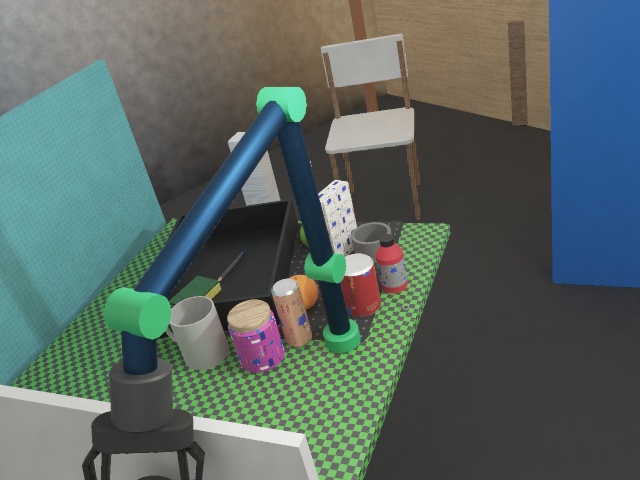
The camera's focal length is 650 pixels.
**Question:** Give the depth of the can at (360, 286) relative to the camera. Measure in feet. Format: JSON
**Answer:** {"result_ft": 4.2}

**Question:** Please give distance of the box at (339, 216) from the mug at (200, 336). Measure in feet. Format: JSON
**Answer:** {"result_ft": 1.4}

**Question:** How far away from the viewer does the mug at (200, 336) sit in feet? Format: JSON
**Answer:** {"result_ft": 4.1}

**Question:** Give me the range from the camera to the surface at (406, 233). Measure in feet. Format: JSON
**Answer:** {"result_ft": 5.1}

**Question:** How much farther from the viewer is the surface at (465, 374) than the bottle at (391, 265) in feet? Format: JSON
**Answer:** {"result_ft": 3.6}

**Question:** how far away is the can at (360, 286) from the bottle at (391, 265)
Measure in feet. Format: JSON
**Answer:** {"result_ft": 0.3}

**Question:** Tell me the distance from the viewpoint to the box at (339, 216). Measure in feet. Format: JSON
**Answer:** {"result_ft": 4.8}

